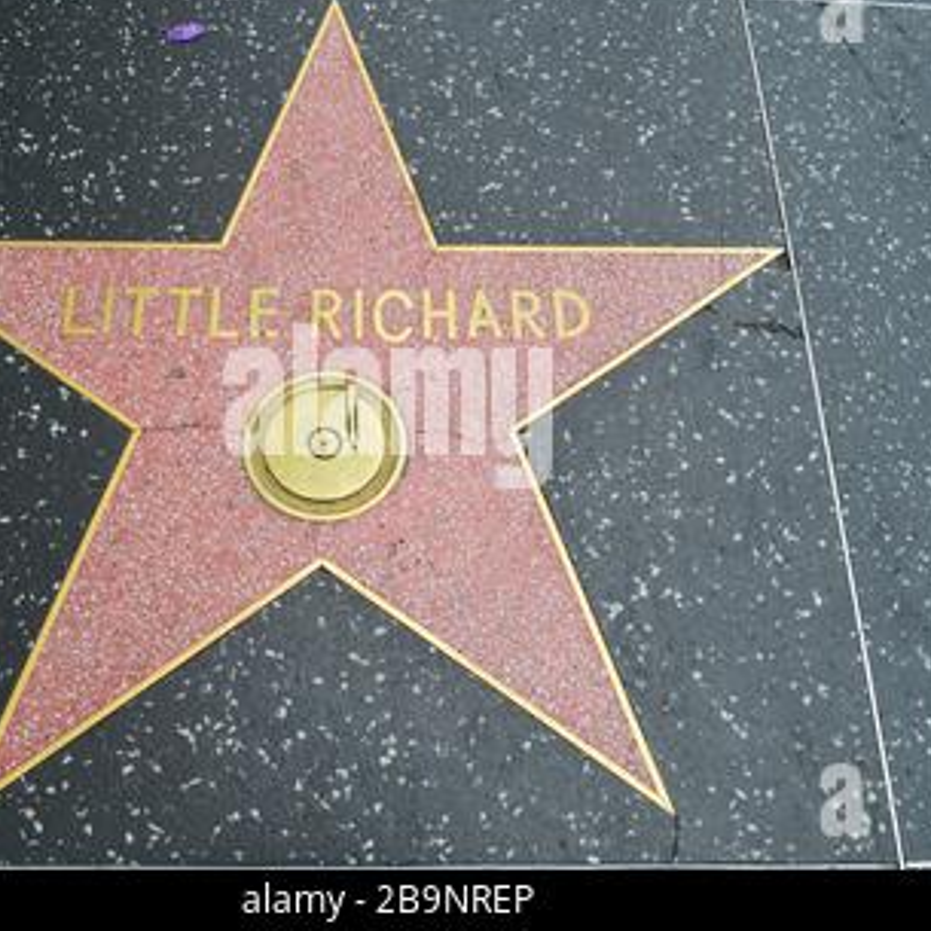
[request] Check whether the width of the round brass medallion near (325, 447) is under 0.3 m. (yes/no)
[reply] yes
